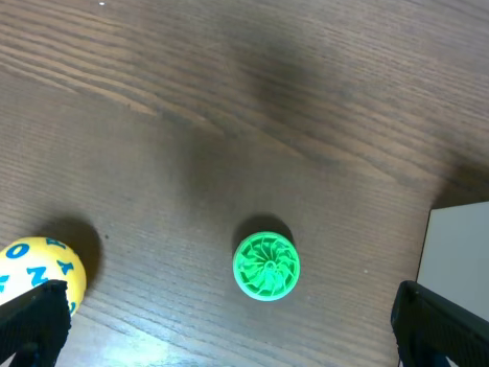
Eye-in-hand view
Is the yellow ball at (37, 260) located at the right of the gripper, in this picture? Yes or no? no
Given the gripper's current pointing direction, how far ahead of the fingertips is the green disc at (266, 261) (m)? 0.13 metres
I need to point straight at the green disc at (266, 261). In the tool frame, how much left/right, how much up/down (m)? right by 0.03 metres; down by 0.10 metres
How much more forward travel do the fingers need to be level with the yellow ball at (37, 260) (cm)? 10 centimetres
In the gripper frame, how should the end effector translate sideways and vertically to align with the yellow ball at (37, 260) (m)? left by 0.12 metres; down by 0.07 metres
